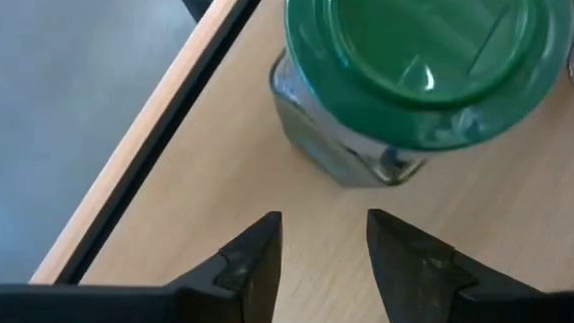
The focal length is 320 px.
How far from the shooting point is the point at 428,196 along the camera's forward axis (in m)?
0.146

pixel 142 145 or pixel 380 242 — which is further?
pixel 142 145

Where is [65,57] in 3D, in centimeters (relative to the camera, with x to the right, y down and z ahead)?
(-69.5, -32.6, 101.6)

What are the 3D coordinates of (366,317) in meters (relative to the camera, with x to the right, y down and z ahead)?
(0.036, 0.071, 0.144)

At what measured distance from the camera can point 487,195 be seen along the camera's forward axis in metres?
0.145

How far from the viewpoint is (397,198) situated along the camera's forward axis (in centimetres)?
14.6

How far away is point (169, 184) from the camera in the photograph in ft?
0.493

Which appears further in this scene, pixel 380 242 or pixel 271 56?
pixel 271 56

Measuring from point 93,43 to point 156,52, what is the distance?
208mm

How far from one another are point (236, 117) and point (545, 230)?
151mm

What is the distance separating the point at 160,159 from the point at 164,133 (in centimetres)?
1.6

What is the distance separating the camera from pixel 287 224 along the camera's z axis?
5.80 inches

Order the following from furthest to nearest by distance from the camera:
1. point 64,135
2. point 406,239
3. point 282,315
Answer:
point 64,135 > point 282,315 > point 406,239

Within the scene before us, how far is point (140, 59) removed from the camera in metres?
1.002

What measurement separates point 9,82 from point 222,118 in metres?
1.230

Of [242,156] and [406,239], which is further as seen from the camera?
[242,156]

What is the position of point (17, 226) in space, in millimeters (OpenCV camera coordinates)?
(-818, 198, 976)

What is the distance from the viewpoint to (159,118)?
16.1cm

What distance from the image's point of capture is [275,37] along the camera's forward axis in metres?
0.153

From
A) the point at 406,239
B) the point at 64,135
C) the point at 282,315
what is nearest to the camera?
the point at 406,239

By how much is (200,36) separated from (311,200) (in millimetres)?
100

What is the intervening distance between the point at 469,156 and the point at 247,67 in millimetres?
111

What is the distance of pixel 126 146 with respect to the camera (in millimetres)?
160
